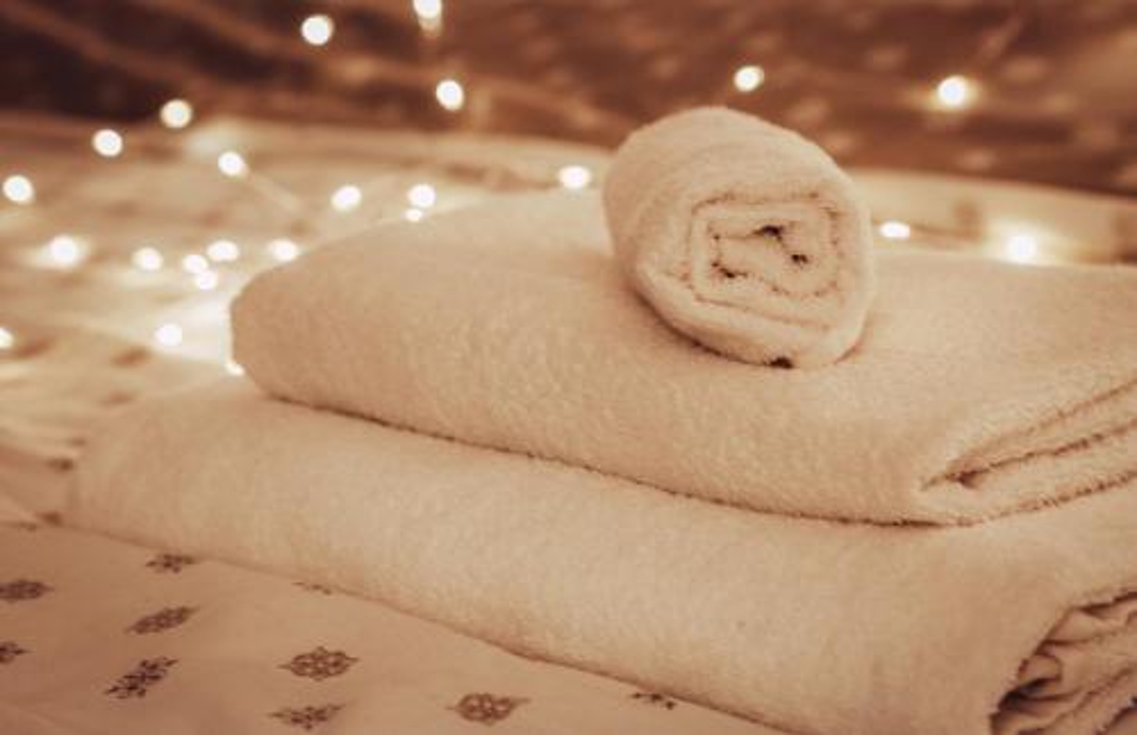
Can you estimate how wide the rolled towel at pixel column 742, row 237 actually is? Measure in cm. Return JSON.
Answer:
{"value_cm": 9.1}
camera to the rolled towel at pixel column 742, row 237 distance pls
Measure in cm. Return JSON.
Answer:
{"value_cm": 80.3}
